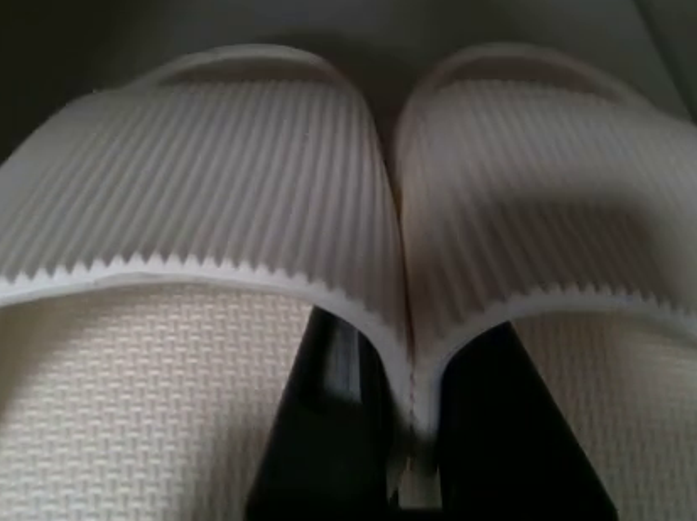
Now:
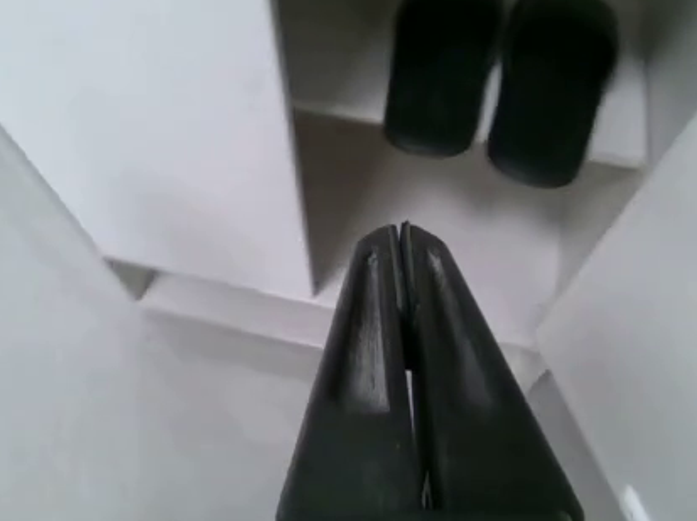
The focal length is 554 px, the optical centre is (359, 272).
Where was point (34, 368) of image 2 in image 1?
out of view
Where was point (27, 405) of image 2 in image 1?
out of view
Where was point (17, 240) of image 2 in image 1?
out of view
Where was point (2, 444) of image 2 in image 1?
out of view
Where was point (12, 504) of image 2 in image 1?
out of view
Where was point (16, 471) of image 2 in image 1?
out of view
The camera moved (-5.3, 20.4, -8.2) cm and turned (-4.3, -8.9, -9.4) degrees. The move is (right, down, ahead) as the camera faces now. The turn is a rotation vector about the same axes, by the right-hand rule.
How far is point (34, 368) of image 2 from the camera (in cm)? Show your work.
Match in image 1: out of view, so can't triangulate
Estimated depth ≈ 70.5 cm
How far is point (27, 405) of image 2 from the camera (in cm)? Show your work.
Match in image 1: out of view, so can't triangulate
Estimated depth ≈ 68.1 cm
